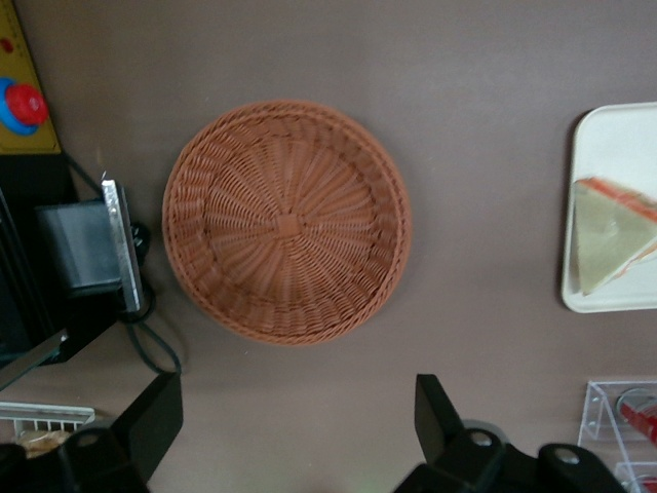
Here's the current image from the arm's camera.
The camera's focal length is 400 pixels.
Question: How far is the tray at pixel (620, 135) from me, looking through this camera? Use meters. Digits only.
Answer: 0.486

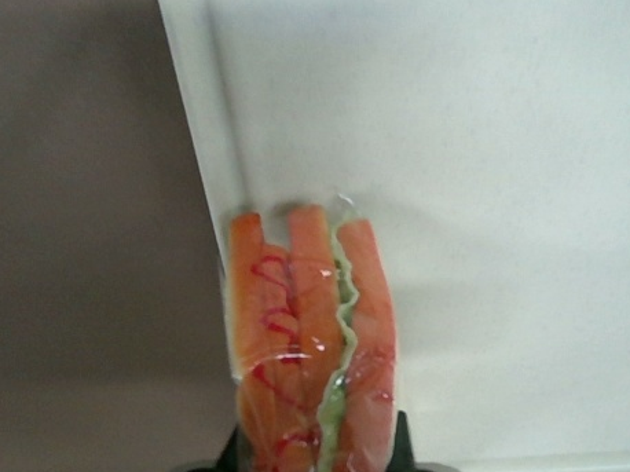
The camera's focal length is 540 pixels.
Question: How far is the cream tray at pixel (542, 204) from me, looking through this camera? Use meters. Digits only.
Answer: 0.186

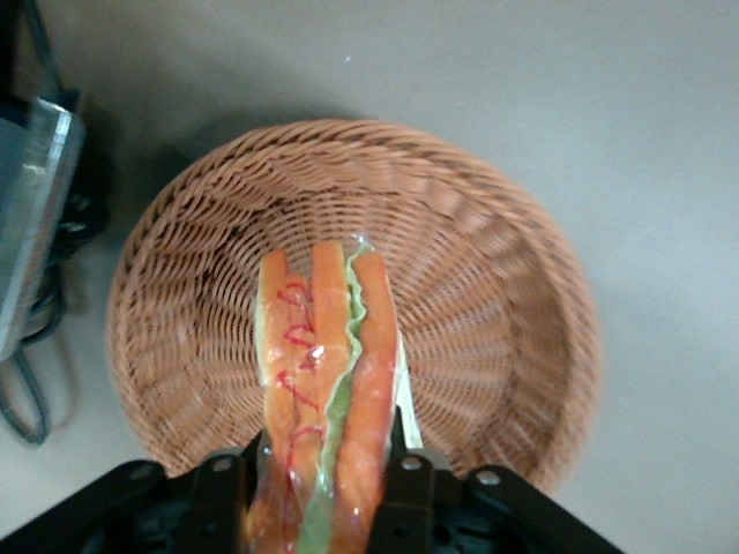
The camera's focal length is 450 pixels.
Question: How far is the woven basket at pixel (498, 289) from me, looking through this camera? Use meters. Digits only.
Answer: 0.284

